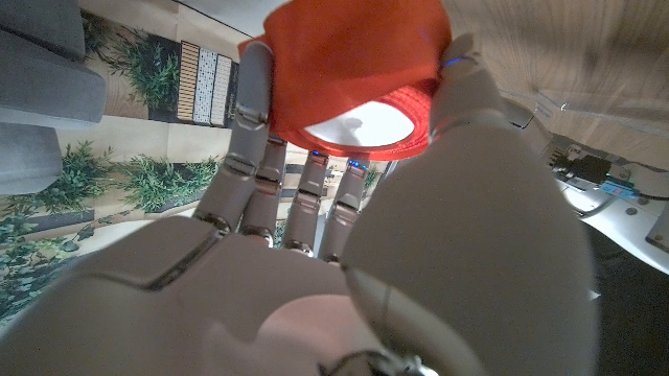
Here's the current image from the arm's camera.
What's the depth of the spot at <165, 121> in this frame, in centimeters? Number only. 41.7
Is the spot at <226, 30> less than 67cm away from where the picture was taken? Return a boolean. True
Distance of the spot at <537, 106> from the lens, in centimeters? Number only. 48.6
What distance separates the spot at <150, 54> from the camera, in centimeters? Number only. 36.3
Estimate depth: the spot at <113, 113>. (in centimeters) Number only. 36.3
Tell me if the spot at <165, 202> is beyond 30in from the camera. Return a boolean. False
